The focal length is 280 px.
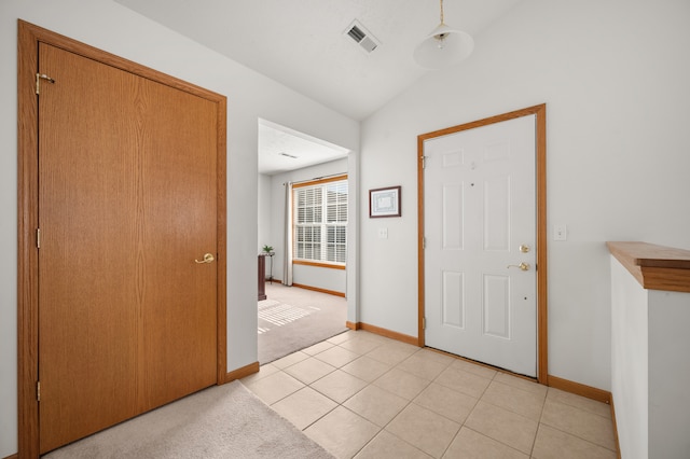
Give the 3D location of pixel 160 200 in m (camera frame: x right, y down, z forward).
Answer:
(-1.30, -0.20, 1.98)

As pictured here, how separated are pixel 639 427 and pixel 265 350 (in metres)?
2.75

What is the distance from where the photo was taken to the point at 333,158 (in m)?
5.59

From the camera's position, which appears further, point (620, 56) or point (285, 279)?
point (285, 279)

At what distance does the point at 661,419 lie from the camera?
0.79 metres

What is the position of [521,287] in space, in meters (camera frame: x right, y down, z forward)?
(1.50, 0.49, 2.39)

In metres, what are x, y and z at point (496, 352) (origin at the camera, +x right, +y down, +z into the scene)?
(1.35, 1.10, 2.51)

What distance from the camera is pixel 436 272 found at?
291 cm

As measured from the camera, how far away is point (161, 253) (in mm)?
1980

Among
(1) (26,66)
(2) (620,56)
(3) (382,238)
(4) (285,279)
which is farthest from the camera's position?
(4) (285,279)

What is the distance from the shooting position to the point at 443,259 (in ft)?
9.36

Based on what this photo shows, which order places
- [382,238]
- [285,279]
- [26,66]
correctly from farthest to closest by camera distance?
1. [285,279]
2. [382,238]
3. [26,66]

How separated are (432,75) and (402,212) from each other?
1460 millimetres

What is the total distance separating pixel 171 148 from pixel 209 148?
0.27 metres

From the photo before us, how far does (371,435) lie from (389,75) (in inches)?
123

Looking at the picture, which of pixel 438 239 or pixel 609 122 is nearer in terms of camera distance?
pixel 609 122

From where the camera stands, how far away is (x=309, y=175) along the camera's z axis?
620 centimetres

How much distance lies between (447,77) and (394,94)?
24.2 inches

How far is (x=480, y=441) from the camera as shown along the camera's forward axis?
1663mm

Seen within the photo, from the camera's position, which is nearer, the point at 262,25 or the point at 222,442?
the point at 222,442

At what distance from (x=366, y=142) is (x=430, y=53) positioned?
190cm

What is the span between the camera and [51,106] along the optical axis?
1.57 meters

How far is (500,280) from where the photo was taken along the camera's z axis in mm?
2506
